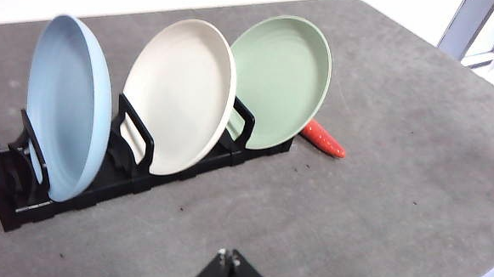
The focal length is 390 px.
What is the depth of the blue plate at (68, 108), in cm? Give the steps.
Actual size ≈ 19.7 cm
Opposite edges: (68, 16), (68, 199)
Apparent size = 199 - 16 = 183 px
Depth = focal length × actual size / apparent size = 390 × 19.7 / 183 = 42.0 cm
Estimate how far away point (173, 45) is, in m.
0.525
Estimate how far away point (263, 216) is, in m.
0.500
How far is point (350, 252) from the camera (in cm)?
48.4
